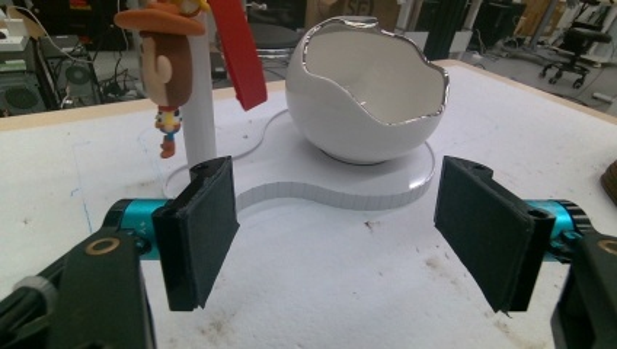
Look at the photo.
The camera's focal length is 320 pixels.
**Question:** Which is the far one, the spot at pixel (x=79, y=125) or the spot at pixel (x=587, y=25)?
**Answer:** The spot at pixel (x=587, y=25).

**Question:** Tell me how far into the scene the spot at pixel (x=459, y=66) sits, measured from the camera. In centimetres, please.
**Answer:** 64.2 cm.

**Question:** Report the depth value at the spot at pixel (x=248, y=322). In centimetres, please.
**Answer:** 16.9 cm.

